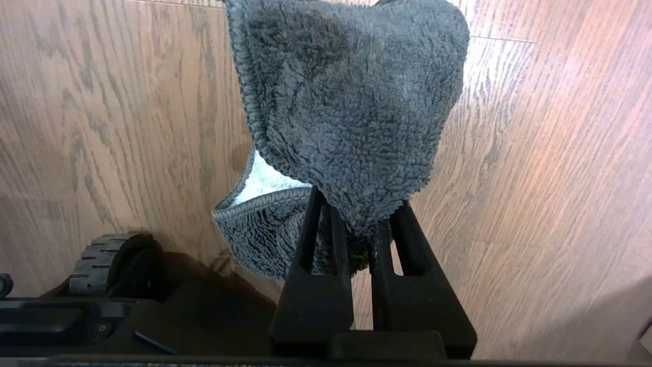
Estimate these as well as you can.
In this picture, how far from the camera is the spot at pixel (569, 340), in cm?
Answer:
55.2 cm
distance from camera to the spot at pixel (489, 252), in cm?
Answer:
49.0 cm
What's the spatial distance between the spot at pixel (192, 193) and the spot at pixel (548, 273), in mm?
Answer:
551 mm
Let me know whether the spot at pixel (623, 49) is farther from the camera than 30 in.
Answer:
No
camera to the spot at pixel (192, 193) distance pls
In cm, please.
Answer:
46.7 cm
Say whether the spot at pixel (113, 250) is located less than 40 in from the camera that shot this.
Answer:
Yes
